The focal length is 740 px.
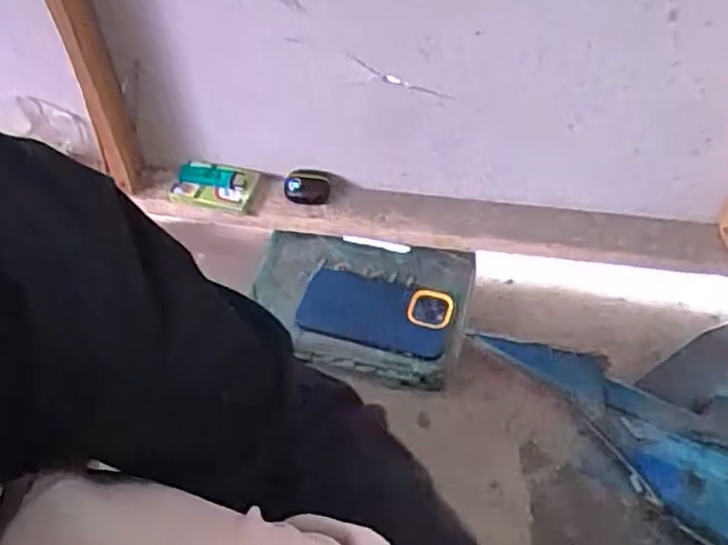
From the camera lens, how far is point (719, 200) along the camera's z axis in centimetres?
79.6

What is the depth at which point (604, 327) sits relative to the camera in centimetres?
86.8

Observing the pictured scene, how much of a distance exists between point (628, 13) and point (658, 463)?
1.423ft

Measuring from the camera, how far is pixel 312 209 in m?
0.862

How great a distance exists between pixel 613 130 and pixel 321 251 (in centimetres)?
35.3

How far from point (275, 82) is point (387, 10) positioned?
198 millimetres

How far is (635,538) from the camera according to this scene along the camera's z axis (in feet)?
2.335

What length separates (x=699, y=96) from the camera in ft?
2.356

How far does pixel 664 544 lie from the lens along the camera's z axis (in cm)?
70.2

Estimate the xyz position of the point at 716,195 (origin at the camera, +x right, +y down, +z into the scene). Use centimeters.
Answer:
(38.0, -8.4, 79.4)

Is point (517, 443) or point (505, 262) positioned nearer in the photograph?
point (517, 443)

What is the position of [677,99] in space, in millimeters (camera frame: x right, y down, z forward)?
(307, -170, 721)

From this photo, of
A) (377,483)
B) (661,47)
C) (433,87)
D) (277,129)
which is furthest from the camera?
(277,129)

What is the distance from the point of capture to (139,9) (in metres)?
0.799

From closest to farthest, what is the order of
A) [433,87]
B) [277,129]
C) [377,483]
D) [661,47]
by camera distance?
[377,483] < [661,47] < [433,87] < [277,129]

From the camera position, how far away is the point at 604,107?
2.426 ft

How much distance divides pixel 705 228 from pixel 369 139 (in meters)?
0.387

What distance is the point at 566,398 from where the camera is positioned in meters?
0.780

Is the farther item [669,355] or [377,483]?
[669,355]

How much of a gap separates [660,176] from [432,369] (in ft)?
1.062

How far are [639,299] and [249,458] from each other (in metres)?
0.638

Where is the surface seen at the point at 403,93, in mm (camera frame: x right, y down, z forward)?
(40, -185, 758)

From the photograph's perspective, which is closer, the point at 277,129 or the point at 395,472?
the point at 395,472
